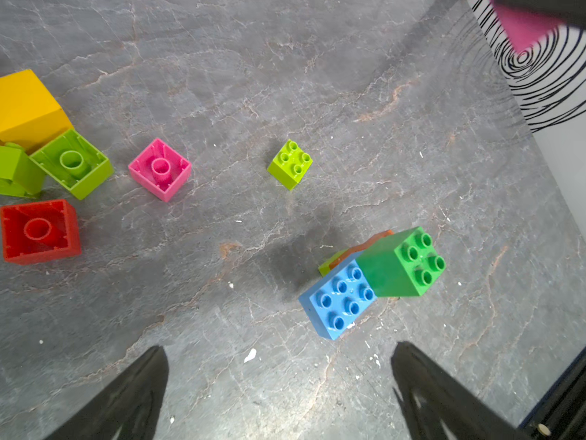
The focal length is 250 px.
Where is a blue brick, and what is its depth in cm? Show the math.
Pixel: (335, 301)
Edges: (311, 322), (365, 278)
Span in pixels = √((365 - 311)² + (322 - 278)²) = 70 px
Real span ≈ 5.0 cm
Depth = focal length × real span / span in pixels = 250 × 5.0 / 70 = 17.9 cm
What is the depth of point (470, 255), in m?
0.325
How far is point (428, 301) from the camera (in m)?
0.279
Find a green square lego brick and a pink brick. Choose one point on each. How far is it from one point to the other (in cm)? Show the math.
Green square lego brick: pixel (71, 161), depth ≈ 17.3 cm
Pink brick: pixel (161, 170), depth ≈ 19.7 cm
Difference in the image plane ≈ 5.2 cm
Depth difference = 19.7 - 17.3 = 2.4 cm
Straight-line distance = √(difference in the image plane² + depth difference²) = √(5.2² + 2.4²) = 5.7 cm
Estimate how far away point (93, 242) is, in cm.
17.8
